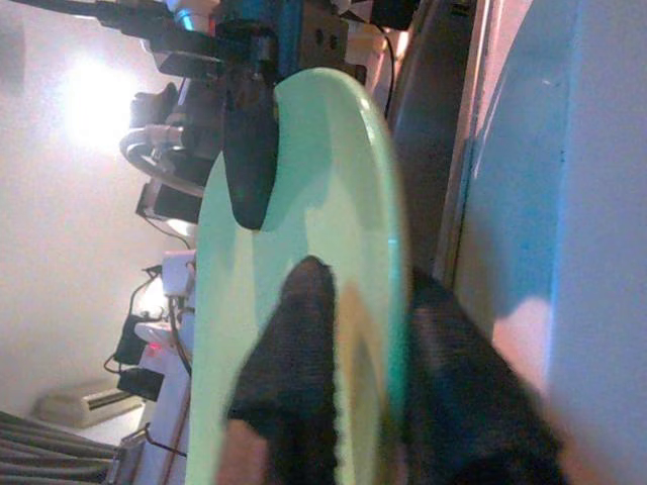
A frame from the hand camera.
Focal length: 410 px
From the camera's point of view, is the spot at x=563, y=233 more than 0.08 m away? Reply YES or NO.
YES
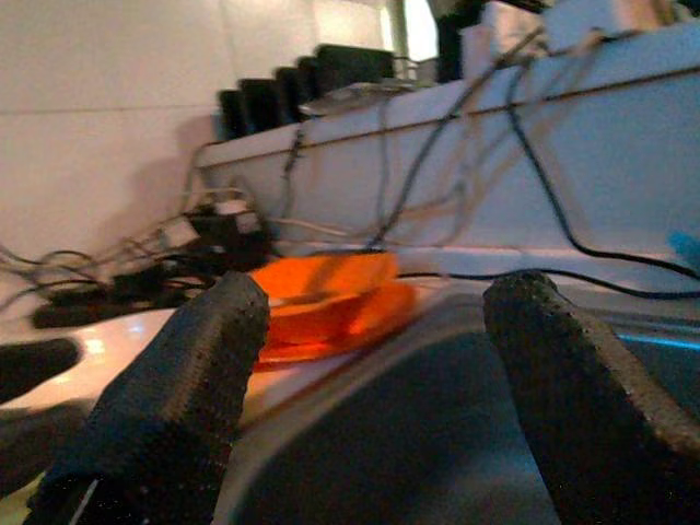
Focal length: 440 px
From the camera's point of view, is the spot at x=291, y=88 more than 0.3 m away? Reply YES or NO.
YES
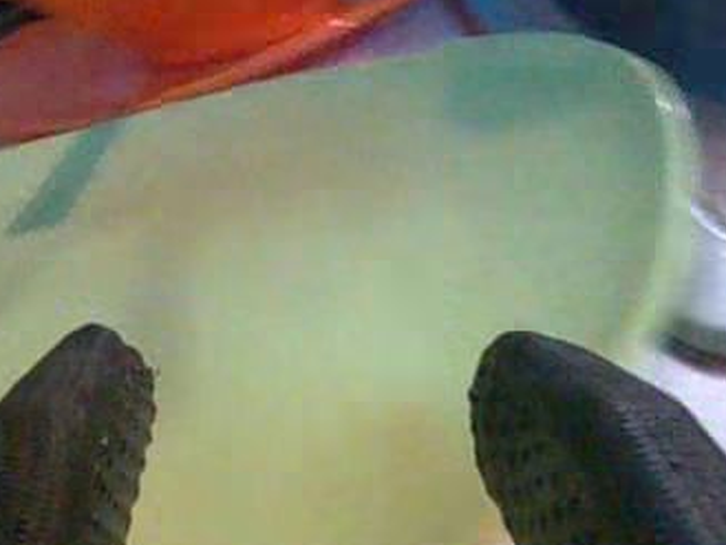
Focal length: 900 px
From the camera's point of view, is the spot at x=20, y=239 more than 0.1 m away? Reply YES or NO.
YES
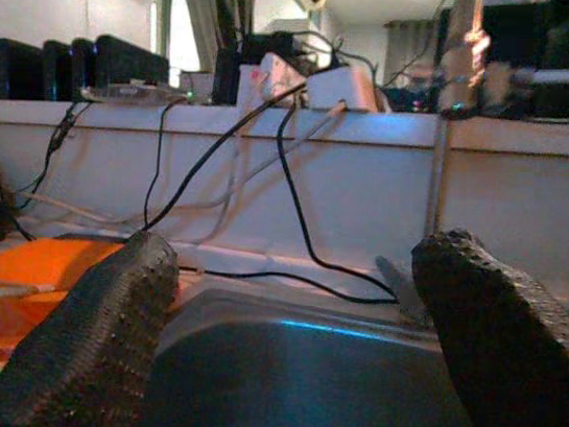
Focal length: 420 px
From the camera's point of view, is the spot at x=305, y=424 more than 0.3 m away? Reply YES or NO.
YES
